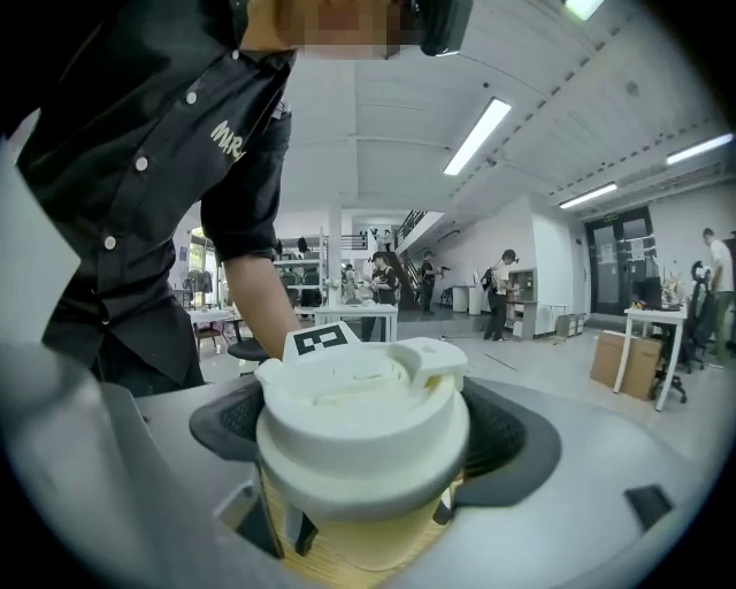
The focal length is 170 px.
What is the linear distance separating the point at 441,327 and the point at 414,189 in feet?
9.63

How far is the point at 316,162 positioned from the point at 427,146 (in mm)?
1685

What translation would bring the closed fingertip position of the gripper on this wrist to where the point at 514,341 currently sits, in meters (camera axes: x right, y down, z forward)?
(2.752, 0.845, 2.465)

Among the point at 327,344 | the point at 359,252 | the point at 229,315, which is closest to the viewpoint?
the point at 327,344

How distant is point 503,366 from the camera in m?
1.80

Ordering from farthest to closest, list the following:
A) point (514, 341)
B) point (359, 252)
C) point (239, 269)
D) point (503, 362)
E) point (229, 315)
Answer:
point (359, 252) > point (514, 341) > point (229, 315) > point (503, 362) > point (239, 269)

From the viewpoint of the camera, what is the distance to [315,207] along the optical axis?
11.530ft

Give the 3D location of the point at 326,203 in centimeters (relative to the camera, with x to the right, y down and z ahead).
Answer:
(-83.1, -188.7, 339.9)

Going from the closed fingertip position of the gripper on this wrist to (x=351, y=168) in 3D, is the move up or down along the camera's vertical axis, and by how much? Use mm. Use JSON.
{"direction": "up", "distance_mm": 1960}

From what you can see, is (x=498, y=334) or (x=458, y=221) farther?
(x=458, y=221)

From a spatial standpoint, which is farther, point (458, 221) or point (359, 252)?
point (359, 252)

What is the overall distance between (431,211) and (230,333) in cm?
483.8

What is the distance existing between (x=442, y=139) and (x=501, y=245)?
2.73 meters

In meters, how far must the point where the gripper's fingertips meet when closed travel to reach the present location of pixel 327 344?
0.08

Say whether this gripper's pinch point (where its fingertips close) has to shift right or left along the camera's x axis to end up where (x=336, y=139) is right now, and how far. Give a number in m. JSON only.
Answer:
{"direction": "left", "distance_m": 0.383}

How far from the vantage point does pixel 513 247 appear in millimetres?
2968

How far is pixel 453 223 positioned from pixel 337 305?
4.54 metres

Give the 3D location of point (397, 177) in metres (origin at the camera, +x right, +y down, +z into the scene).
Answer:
(0.576, -2.073, 2.794)

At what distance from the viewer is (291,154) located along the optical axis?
207.9 cm

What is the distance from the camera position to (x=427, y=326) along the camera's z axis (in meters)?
3.55

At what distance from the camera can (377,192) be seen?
10.924ft

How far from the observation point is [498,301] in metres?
2.85

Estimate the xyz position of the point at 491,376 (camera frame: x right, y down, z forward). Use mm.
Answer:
(1444, 967, 1626)

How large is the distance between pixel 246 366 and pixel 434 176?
4219 mm

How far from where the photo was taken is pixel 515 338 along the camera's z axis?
8.792 ft

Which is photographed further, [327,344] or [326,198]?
[326,198]

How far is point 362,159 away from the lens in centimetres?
230.6
